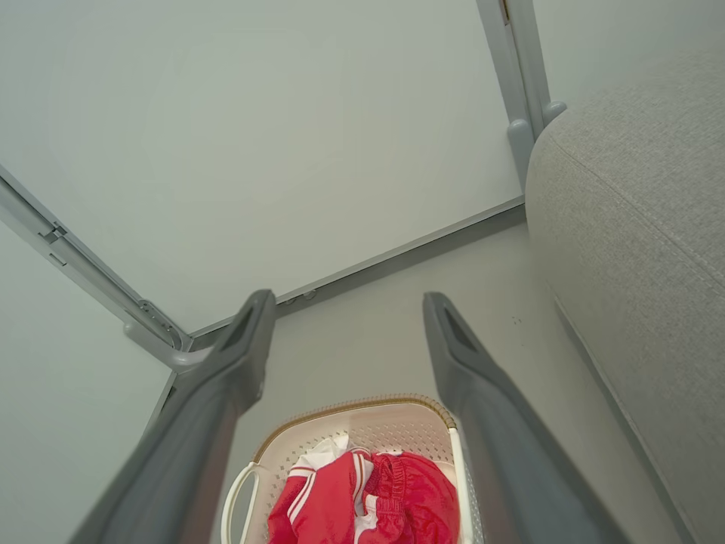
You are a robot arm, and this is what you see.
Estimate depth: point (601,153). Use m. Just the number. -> 0.356
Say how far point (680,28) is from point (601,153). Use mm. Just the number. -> 501
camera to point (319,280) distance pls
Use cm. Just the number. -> 91.8
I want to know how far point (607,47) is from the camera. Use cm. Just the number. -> 63.6
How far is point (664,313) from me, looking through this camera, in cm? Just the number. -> 26.1
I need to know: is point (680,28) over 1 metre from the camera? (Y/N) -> N
